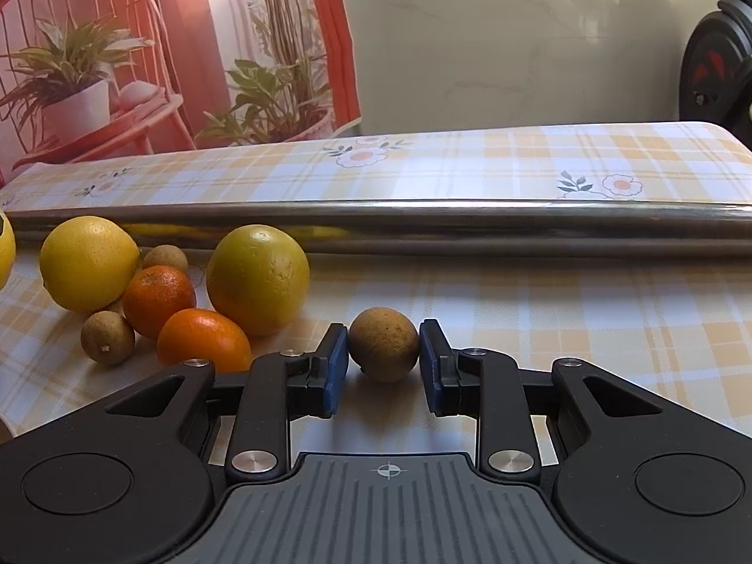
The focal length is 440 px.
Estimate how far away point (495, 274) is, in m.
0.199
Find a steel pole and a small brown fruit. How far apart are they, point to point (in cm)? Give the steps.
Steel pole: pixel (404, 227), depth ≈ 20.4 cm
Small brown fruit: pixel (384, 345), depth ≈ 13.1 cm
Offset in the image plane ≈ 3.8 cm
Depth offset = 20.4 − 13.1 = 7.3 cm
Distance = √(offset in the image plane² + depth offset²) = √(3.8² + 7.3²) = 8.2 cm
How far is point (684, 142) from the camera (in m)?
0.287
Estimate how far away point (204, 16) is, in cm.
76.5
